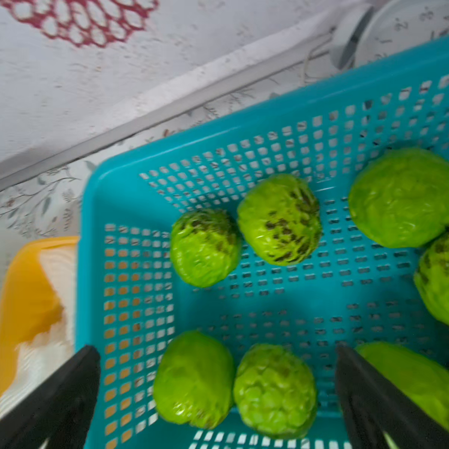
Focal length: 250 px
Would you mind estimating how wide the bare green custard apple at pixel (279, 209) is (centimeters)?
6.3

